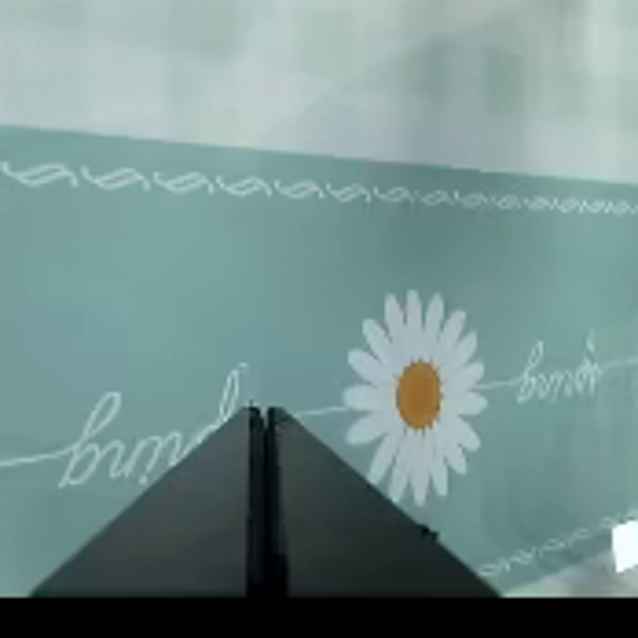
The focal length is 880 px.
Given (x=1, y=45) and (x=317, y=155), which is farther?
(x=317, y=155)

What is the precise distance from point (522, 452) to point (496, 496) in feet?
0.12

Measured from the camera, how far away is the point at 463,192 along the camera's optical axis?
533mm

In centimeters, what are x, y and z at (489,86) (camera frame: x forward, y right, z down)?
(55.2, 10.6, -14.5)

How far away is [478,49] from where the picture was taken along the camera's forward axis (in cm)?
54.4

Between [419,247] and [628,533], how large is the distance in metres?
0.30

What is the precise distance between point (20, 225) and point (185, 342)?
91 millimetres

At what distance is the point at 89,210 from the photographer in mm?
364

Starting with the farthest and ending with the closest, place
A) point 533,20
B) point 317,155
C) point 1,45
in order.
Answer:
point 533,20 → point 317,155 → point 1,45

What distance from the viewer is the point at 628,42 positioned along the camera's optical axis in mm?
667

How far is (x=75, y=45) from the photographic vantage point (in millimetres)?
360

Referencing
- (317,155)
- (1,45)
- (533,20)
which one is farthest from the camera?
(533,20)

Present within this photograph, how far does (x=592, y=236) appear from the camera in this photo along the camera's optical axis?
63.0 cm

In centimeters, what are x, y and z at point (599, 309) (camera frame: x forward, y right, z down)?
(63.4, 19.8, -0.7)

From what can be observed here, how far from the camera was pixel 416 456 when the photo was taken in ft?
1.64

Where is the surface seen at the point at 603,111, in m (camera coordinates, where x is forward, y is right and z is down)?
(0.641, 0.204, -0.149)

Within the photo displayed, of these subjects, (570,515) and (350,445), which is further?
(570,515)

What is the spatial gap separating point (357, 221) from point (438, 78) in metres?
0.11

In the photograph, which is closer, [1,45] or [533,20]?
[1,45]

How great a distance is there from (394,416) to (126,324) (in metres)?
0.17

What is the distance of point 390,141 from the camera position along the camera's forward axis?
49.0 cm

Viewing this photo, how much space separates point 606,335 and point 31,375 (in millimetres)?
436

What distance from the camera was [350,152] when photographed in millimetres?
469
